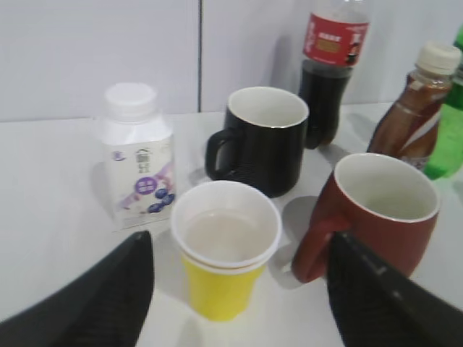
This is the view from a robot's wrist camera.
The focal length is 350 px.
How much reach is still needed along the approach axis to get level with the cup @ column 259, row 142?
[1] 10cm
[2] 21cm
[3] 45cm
2
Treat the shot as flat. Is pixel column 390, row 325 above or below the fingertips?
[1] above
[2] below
2
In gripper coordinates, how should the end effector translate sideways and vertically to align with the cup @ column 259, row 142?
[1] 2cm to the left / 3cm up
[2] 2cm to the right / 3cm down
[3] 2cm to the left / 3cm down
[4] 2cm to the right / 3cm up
2
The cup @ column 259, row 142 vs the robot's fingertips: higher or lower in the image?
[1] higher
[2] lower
1
